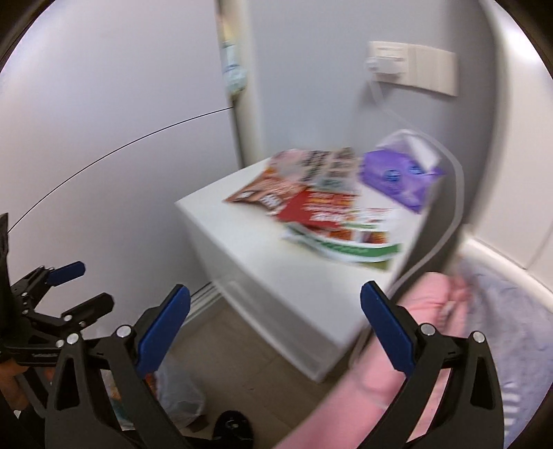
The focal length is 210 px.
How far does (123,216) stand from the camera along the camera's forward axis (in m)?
0.425

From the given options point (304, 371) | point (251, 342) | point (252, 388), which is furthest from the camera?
point (251, 342)

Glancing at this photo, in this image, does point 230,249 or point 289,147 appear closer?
point 230,249

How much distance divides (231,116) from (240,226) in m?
0.410

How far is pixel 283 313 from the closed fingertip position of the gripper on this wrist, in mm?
132

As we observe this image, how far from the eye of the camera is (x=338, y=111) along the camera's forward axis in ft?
1.339

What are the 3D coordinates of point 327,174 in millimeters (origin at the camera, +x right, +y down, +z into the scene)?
(92, -97, 363)

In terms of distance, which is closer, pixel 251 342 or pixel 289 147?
pixel 289 147

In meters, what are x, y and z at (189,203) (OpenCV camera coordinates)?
(-0.165, -0.049, 0.380)

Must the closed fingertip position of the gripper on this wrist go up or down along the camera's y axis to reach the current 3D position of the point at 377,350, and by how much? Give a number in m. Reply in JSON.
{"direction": "down", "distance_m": 0.103}

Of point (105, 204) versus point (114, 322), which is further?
point (114, 322)

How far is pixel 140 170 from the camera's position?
1.367ft

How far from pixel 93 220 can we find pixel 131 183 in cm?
13.4

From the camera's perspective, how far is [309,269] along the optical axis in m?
0.238

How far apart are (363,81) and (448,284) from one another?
15.62 inches

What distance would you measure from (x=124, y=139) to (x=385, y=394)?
625 mm

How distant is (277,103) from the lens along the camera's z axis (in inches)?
19.87

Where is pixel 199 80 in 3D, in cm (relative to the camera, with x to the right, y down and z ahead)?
(-19.5, -38.3, 42.1)

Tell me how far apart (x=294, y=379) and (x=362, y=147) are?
681mm

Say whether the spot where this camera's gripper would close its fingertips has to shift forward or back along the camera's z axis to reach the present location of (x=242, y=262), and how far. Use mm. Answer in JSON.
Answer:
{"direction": "forward", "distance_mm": 128}

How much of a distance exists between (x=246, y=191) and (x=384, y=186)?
244mm

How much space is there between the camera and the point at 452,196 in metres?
0.313

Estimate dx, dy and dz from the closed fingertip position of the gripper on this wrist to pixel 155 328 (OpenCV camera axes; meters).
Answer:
(-0.049, 0.003, -0.062)

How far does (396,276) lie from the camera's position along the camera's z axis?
22.2 cm

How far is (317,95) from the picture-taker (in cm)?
41.9

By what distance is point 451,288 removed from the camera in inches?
8.03

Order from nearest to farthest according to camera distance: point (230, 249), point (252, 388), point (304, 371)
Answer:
point (230, 249) → point (304, 371) → point (252, 388)
